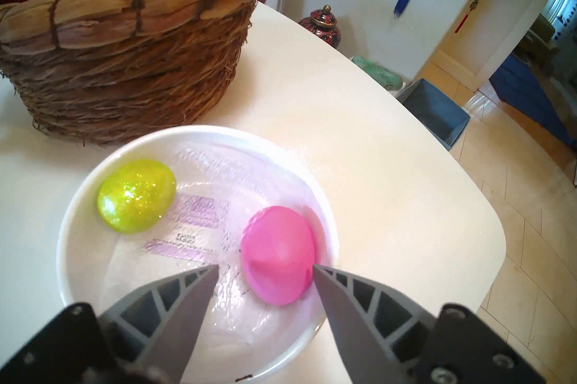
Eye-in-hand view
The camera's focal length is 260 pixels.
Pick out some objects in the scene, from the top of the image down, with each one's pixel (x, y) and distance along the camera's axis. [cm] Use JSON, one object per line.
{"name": "dark red ornate jar", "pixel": [322, 22], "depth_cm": 104.7}
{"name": "yellow glitter egg", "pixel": [135, 196], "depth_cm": 12.5}
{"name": "pink egg", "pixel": [278, 253], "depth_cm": 12.5}

